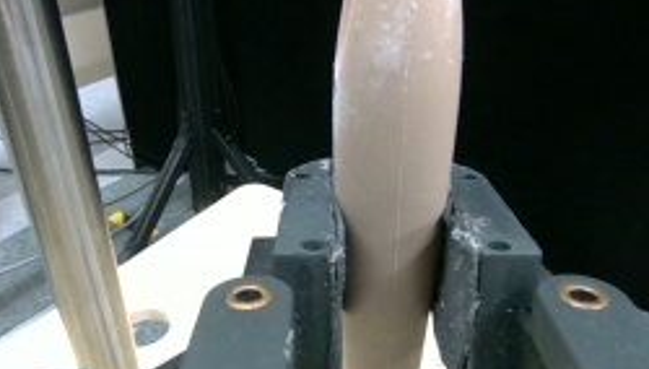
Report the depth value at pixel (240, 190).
0.711 metres

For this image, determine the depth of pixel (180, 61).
1.441 metres

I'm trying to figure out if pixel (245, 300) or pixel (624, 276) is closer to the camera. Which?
Pixel (245, 300)

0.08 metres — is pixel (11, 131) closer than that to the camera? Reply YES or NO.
NO

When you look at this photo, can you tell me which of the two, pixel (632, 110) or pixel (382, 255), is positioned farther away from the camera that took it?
Pixel (632, 110)

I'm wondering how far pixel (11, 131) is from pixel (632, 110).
1.046 metres

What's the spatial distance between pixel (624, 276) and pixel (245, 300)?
1.215 metres

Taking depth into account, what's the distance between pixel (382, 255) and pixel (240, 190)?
0.632 metres

